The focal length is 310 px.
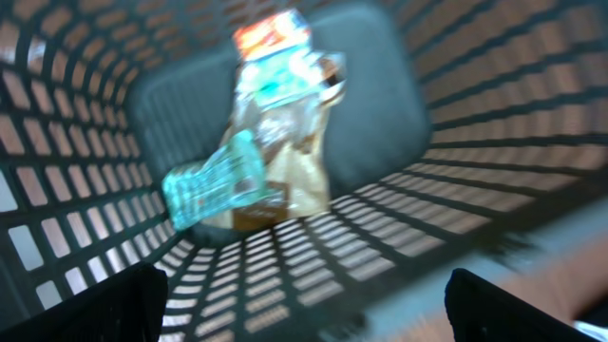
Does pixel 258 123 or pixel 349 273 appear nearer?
pixel 349 273

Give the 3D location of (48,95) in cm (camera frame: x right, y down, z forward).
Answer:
(-19.9, -6.0, 23.7)

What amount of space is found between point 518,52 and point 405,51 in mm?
160

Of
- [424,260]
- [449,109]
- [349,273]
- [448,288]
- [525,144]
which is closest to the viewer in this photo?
[448,288]

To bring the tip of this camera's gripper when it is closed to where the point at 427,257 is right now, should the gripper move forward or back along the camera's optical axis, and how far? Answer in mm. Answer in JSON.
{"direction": "forward", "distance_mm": 91}

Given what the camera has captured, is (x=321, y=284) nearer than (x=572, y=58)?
Yes

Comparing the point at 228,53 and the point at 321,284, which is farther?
the point at 228,53

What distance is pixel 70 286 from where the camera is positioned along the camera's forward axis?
190 millimetres

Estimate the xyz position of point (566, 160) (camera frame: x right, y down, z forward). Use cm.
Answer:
(19.8, -0.9, 23.2)

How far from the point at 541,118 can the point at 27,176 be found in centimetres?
39.1

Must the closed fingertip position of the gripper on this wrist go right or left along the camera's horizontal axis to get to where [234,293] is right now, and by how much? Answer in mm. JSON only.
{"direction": "left", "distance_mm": 55}

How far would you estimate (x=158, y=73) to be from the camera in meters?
0.367

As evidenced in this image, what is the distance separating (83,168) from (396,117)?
14.06 inches

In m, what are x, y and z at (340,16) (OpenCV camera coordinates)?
(0.047, -0.206, 0.407)

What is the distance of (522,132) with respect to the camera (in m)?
0.282

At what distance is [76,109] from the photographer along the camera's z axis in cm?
26.7

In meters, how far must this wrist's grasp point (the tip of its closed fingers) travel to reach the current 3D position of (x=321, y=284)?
0.117

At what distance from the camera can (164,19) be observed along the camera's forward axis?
11.49 inches

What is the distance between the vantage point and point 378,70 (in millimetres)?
417

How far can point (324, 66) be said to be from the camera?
0.355 m

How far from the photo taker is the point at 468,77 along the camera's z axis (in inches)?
12.95

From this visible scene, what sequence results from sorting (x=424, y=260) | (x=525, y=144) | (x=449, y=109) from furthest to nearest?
(x=449, y=109)
(x=525, y=144)
(x=424, y=260)

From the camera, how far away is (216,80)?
1.264 ft

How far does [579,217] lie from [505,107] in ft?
0.524

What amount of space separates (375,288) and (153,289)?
125 millimetres

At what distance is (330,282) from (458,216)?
10.5 cm

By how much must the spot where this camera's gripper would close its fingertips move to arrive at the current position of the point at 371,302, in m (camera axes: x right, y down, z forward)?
(0.037, 0.037, 0.072)
